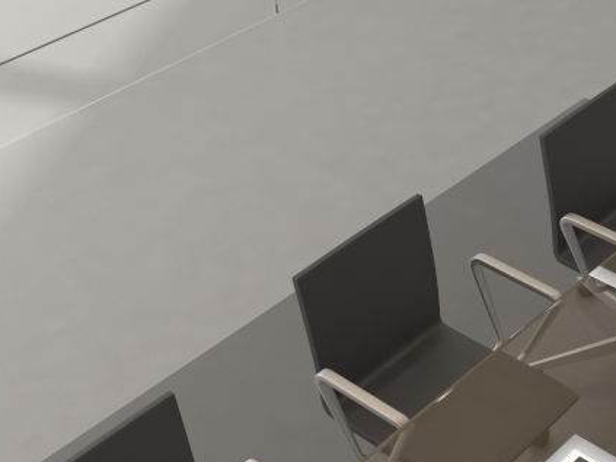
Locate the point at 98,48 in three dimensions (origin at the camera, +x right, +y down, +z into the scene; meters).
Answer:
(-0.82, -0.72, 5.20)

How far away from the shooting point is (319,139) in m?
4.92

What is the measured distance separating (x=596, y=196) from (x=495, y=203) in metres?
0.93

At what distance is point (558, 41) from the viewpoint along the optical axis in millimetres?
5373

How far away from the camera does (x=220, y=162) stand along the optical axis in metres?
4.85

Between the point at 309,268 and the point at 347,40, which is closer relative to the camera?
the point at 309,268

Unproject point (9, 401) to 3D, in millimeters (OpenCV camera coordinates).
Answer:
(-852, 486, 3926)

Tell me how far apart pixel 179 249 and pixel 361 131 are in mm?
911

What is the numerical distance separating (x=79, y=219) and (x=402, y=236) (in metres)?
1.81

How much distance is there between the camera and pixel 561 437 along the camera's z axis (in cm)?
257

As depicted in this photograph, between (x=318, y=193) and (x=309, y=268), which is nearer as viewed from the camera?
(x=309, y=268)

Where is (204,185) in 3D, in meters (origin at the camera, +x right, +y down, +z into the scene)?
(-0.37, -0.17, 4.74)

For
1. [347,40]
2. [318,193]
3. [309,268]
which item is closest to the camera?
[309,268]

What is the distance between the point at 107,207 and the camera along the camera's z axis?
15.4 feet

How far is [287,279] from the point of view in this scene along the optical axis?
13.9 ft

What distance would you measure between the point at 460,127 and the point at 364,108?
0.41 m

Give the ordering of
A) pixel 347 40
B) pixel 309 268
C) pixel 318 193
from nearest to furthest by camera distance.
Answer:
1. pixel 309 268
2. pixel 318 193
3. pixel 347 40

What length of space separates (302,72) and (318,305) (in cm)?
249

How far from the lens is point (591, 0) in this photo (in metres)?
5.65

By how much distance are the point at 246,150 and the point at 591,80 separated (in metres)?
1.41

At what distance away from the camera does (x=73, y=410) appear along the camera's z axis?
12.7 feet

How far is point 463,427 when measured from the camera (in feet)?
8.63
